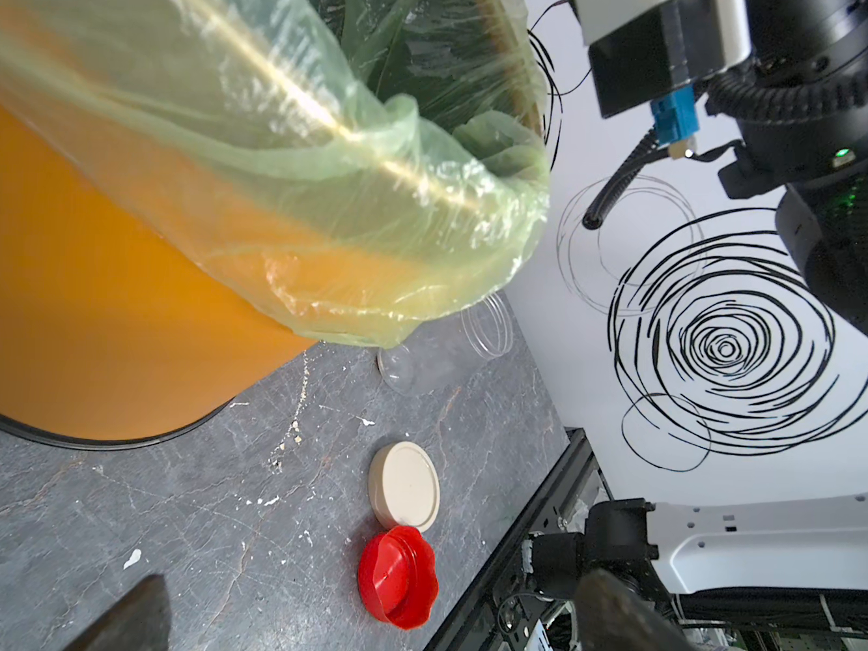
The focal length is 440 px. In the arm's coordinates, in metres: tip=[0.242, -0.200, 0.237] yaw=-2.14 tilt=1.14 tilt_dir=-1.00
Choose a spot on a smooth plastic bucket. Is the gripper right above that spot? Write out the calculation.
Smooth plastic bucket: pixel (24, 283)
Spot straight below the gripper: (94, 591)
Offset right in the picture ≈ -0.077 m
Offset up in the picture ≈ 0.080 m
Picture right, in the arm's axes = (cos(yaw), sin(yaw)) = (cos(-2.14), sin(-2.14)) = (-0.539, -0.842)
Picture up, in the arm's axes = (-sin(yaw), cos(yaw)) = (0.842, -0.539)
Move = offset right * picture right + offset up * picture up = -0.077 * (-0.539, -0.842) + 0.080 * (0.842, -0.539) = (0.109, 0.022) m
Target = tip + move = (0.242, -0.200) + (0.109, 0.022) = (0.351, -0.178) m
Length of the move = sqrt(0.109^2 + 0.022^2) = 0.111 m
Lined up (within 0.02 m)? 0.111 >= 0.02, so no
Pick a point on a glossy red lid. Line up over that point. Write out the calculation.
Glossy red lid: pixel (394, 583)
Spot straight below the gripper: (94, 591)
Offset right in the picture ≈ 0.234 m
Offset up in the picture ≈ 0.006 m
Picture right, in the arm's axes = (cos(yaw), sin(yaw)) = (cos(-2.14), sin(-2.14)) = (-0.539, -0.842)
Picture up, in the arm's axes = (-sin(yaw), cos(yaw)) = (0.842, -0.539)
Move = offset right * picture right + offset up * picture up = 0.234 * (-0.539, -0.842) + 0.006 * (0.842, -0.539) = (-0.121, -0.200) m
Target = tip + move = (0.242, -0.200) + (-0.121, -0.200) = (0.121, -0.400) m
Length of the move = sqrt((-0.121)^2 + (-0.200)^2) = 0.234 m
Lined up to begin with (within 0.02 m)? 0.234 >= 0.02, so no
